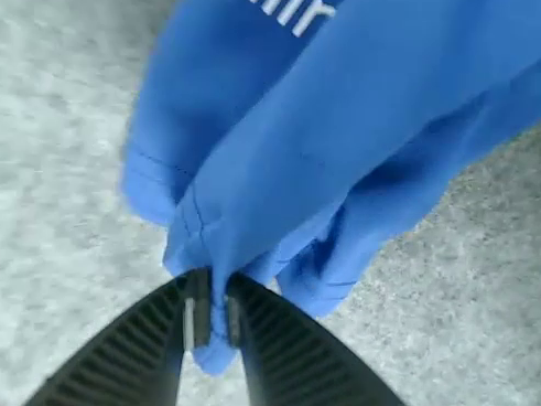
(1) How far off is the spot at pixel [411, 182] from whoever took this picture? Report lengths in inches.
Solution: 6in
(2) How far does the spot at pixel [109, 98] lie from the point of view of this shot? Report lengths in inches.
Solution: 7in
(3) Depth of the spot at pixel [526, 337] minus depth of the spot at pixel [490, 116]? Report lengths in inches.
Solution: 2in
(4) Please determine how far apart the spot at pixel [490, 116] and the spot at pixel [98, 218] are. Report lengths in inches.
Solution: 6in
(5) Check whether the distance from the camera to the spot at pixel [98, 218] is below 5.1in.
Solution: nope
